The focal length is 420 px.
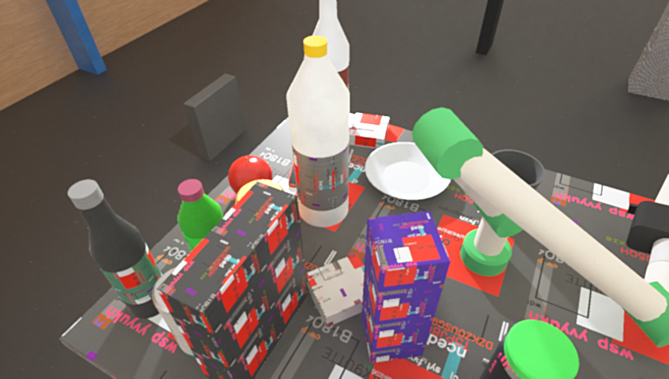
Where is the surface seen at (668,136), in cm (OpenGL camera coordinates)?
(179.5, 28.6, -225.6)

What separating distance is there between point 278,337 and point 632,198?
0.67 metres

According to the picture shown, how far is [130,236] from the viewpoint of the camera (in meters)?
0.52

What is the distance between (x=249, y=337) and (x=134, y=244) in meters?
0.18

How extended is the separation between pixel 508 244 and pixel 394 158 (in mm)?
281

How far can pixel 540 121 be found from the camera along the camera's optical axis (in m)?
2.37

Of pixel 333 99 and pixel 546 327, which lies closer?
pixel 546 327

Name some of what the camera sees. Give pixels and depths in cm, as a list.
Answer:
- bottle [117, 249]: 50.4 cm
- box [401, 283]: 42.5 cm

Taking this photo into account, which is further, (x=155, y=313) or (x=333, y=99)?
(x=155, y=313)

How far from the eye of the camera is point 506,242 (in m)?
0.65

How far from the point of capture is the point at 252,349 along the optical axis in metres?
0.50

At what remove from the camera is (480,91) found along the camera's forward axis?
2604 millimetres

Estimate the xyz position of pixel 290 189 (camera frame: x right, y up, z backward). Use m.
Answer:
(-0.082, -0.001, -0.785)

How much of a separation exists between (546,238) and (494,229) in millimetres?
97

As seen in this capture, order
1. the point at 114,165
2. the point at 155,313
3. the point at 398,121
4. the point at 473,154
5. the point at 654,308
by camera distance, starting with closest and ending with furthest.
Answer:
the point at 473,154 < the point at 654,308 < the point at 155,313 < the point at 114,165 < the point at 398,121

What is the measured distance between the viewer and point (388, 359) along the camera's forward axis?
1.804ft

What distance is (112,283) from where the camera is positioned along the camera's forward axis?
54.2 cm

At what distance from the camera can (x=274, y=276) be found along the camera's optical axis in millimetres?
494
